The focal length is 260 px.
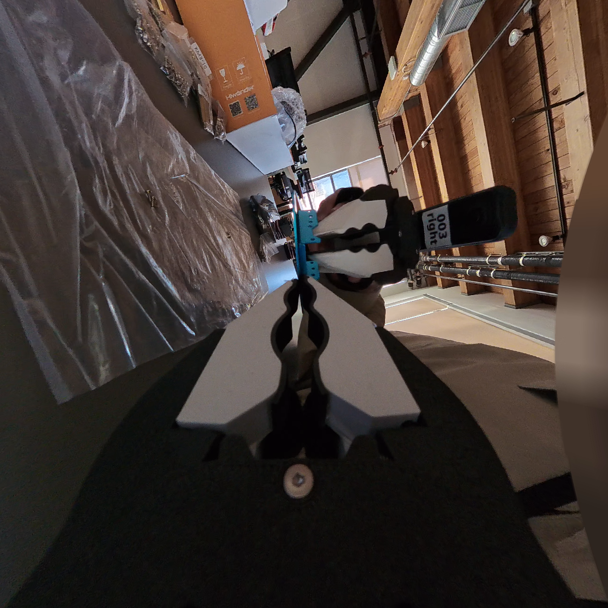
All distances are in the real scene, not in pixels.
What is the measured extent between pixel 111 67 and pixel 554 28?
3.630m

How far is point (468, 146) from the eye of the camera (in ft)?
13.129

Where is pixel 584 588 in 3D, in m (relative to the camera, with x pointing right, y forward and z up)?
(0.158, 0.144, -0.161)

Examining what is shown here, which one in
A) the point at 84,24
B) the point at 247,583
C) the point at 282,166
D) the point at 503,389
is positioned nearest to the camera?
the point at 247,583

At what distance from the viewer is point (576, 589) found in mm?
145

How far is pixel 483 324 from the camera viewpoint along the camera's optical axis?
11.730ft

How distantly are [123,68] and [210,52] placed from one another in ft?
0.950

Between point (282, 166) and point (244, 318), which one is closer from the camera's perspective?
point (244, 318)

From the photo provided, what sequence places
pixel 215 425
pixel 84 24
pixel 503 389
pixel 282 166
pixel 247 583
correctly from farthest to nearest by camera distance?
1. pixel 282 166
2. pixel 503 389
3. pixel 84 24
4. pixel 215 425
5. pixel 247 583

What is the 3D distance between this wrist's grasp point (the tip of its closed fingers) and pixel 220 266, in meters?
0.129

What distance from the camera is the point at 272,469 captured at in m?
0.051

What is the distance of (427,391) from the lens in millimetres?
72

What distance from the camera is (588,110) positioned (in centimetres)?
202.4

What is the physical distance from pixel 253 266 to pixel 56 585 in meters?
0.330

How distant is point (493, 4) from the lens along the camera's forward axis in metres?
2.913

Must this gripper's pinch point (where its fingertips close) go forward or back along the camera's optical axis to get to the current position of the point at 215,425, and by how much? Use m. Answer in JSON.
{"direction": "back", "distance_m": 0.089}

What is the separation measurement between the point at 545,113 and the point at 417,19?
6.830ft

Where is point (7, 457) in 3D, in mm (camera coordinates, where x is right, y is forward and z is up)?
(-84, 72, -43)

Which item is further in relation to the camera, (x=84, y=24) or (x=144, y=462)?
(x=84, y=24)

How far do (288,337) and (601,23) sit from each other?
355.2cm

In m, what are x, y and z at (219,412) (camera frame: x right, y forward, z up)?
(-0.022, 0.066, -0.028)

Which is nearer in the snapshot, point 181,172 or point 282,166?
point 181,172

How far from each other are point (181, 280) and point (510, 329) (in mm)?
3878

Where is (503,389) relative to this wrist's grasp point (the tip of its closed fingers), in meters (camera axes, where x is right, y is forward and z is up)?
(0.207, 0.111, -0.103)

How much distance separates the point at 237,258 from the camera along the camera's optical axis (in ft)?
1.002

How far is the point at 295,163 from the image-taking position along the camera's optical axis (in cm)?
272.6

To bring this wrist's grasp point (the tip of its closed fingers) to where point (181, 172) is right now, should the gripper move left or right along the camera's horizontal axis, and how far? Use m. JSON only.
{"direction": "left", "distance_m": 0.105}
